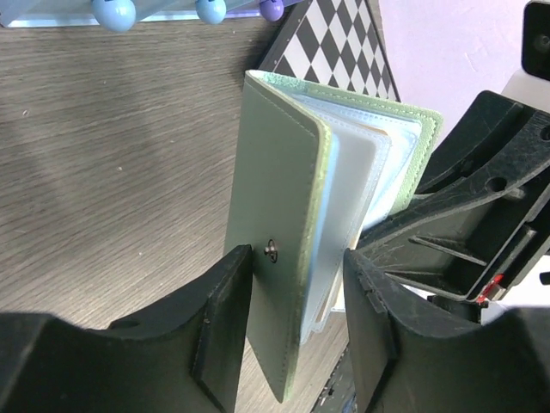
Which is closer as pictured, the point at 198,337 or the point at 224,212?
the point at 198,337

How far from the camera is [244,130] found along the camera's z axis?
0.137 meters

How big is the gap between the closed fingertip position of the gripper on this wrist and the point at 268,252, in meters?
0.023

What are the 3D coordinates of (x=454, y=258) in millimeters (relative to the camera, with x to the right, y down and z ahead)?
(97, 28, 193)

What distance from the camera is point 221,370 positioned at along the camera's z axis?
0.086 meters

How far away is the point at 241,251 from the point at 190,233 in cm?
14.5

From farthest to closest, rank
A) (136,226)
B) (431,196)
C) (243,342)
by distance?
(136,226), (431,196), (243,342)

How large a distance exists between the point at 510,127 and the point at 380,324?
0.513ft

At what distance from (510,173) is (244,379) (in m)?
0.251

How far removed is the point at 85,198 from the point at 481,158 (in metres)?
0.210

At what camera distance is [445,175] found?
17.8cm

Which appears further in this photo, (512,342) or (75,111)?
(75,111)

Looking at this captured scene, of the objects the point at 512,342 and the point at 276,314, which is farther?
the point at 276,314

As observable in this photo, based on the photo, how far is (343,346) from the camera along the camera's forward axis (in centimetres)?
46.0

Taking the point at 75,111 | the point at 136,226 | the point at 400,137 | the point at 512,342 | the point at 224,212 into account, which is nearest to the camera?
the point at 512,342

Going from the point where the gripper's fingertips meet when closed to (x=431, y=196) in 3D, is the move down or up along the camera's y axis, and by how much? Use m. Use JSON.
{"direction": "up", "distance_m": 0.023}

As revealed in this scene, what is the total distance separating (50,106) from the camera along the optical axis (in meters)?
0.197

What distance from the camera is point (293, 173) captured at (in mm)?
111

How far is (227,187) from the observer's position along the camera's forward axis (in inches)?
11.89

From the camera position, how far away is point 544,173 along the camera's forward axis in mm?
163

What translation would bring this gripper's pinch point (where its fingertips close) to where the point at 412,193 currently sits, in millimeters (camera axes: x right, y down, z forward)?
(55, -25, 16)

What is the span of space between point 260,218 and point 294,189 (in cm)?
2.5

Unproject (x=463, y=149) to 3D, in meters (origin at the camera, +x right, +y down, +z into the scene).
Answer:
(0.096, -0.029, 0.182)

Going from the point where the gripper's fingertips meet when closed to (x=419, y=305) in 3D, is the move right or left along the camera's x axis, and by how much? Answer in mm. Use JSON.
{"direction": "right", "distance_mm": 24}

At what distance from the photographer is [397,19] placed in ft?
2.122

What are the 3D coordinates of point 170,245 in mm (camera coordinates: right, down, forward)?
(-69, 26, 255)
